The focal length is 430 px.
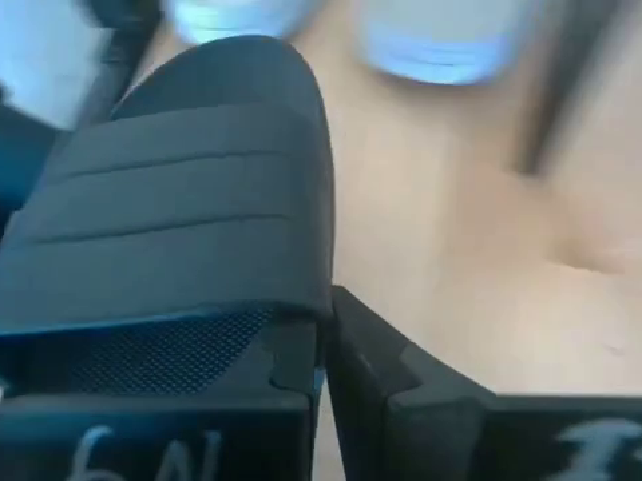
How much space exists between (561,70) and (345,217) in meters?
0.130

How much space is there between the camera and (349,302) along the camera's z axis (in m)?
0.092

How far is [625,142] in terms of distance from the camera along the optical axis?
0.205m

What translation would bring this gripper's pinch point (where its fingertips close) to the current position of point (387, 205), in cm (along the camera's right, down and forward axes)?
(2.9, -3.6, 9.7)

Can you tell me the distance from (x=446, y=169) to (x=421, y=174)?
1.1 centimetres

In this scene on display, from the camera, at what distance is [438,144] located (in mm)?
215

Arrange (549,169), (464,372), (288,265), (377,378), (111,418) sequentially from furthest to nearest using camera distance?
(549,169)
(464,372)
(288,265)
(377,378)
(111,418)

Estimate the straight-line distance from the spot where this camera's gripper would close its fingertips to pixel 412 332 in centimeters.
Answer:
8.6

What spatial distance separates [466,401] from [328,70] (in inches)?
8.89

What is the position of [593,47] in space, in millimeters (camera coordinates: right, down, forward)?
(134, -96, 226)

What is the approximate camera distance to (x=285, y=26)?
0.797 feet

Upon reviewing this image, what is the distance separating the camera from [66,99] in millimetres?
265

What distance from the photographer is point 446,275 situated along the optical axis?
0.628ft

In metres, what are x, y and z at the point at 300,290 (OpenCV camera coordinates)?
(-0.004, 0.010, 0.088)

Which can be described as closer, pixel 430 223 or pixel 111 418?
pixel 111 418

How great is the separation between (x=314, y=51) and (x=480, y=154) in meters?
0.109

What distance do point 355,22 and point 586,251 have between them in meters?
0.170

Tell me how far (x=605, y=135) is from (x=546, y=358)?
107 mm

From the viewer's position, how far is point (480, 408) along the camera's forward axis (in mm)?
39

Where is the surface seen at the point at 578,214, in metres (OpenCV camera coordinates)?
(0.110, -0.011, 0.195)

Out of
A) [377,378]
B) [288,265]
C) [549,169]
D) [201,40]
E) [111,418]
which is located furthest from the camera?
[201,40]

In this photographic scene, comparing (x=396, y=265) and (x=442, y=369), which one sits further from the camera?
(x=396, y=265)

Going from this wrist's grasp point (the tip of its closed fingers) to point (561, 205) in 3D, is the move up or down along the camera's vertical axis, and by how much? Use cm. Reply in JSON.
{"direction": "up", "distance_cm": 3.4}

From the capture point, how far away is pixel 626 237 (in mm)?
189

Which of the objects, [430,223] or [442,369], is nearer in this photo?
[442,369]

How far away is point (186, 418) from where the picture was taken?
0.033m

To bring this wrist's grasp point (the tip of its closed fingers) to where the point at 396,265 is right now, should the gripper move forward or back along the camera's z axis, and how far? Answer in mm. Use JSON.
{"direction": "forward", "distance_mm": 86}
